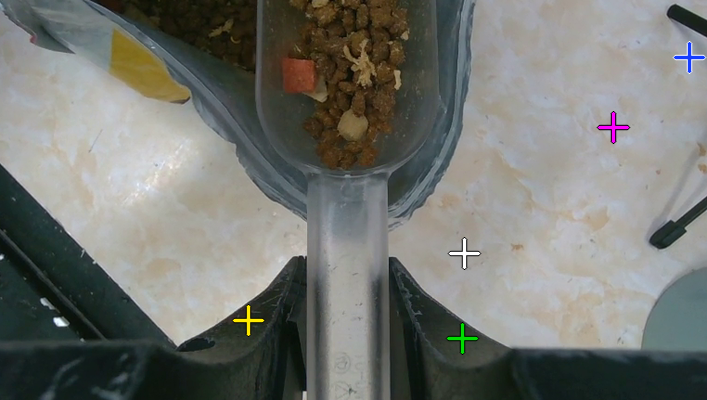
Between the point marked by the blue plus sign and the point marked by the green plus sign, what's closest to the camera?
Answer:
The point marked by the green plus sign.
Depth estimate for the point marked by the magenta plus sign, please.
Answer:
30.5 centimetres.
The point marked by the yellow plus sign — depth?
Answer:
8.8 centimetres.
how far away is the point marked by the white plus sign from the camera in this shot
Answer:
29.0 centimetres.
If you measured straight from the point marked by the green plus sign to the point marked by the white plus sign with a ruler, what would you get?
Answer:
22.0 centimetres.
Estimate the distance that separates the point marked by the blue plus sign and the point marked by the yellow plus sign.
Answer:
39.4 centimetres.
